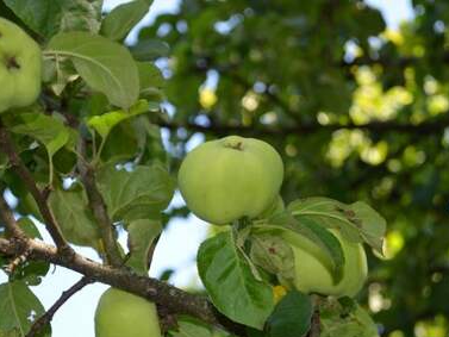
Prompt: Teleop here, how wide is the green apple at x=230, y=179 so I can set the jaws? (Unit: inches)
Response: Best guess: 2.6 inches.

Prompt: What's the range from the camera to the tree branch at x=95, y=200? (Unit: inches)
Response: 41.0 inches.

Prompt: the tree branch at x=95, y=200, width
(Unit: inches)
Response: 0.4 inches

